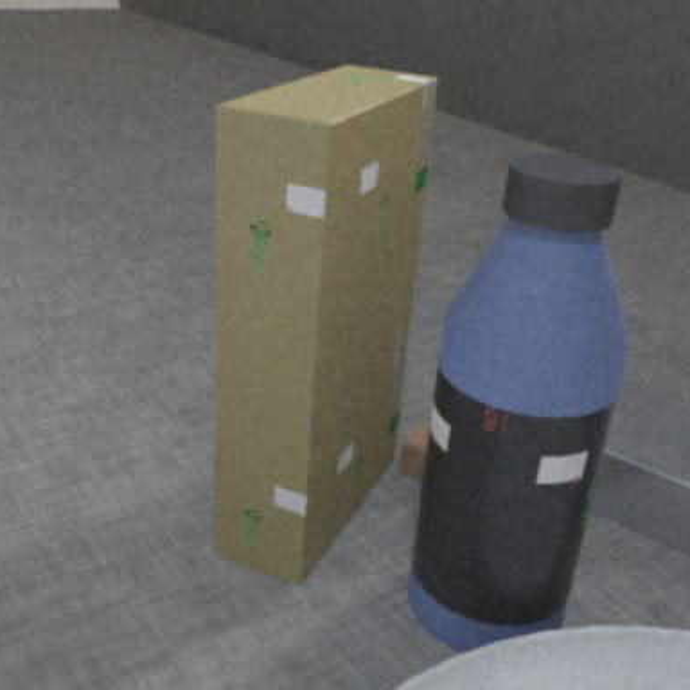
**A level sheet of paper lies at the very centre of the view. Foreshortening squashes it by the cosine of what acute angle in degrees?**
63°.

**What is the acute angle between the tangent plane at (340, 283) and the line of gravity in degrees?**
0°.

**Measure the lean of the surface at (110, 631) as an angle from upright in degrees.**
90°.

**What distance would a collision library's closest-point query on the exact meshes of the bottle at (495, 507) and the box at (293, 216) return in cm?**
3.2 centimetres.

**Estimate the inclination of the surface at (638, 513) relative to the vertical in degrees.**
0°.

